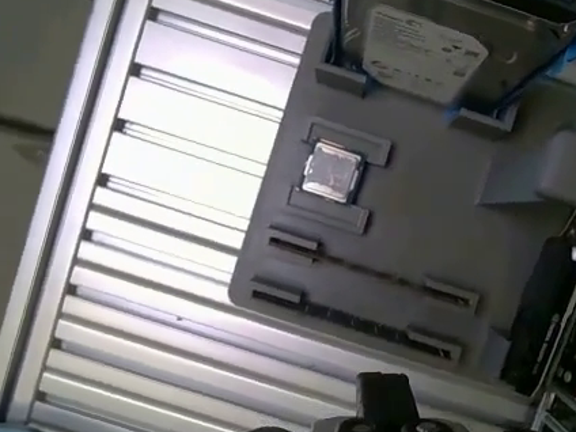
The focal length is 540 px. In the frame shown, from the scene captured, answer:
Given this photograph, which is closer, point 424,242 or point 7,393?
point 424,242

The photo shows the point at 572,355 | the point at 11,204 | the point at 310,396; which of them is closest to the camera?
the point at 572,355

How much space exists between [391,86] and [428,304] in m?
0.15

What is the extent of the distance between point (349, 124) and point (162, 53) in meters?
0.14

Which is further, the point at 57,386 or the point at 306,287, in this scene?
the point at 57,386

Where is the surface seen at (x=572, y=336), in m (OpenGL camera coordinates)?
(0.184, -0.078, -0.327)

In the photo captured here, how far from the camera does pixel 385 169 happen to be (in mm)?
357

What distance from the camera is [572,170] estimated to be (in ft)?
0.71

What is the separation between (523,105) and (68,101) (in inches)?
12.02

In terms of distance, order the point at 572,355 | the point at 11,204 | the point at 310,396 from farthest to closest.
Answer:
the point at 11,204, the point at 310,396, the point at 572,355

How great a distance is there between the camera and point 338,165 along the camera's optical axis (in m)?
0.35

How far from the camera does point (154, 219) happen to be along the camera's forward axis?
0.38m

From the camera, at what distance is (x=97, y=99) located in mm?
385

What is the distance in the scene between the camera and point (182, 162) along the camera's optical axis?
378 mm

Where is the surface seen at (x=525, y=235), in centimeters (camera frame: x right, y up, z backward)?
(16.0, -1.3, -34.8)

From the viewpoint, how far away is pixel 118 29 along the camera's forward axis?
38.2 cm

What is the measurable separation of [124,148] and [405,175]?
0.631 feet

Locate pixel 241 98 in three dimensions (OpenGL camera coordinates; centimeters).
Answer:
(-3.1, 8.0, -37.5)

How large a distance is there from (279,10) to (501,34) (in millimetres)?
186

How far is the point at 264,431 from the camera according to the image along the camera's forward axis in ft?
0.37

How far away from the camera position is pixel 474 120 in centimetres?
31.7

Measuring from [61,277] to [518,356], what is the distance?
30.5cm

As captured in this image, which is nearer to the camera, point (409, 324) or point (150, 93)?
point (409, 324)
